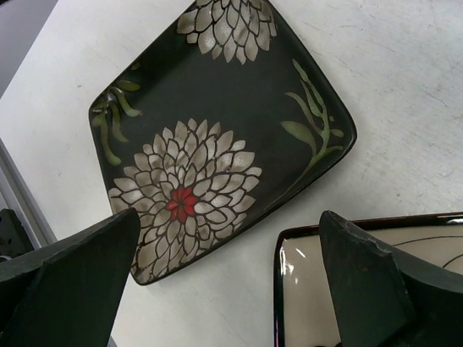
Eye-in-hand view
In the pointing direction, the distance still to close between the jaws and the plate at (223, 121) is 120 mm.
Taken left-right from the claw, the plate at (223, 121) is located 9 mm left.
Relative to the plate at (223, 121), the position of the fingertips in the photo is lower.
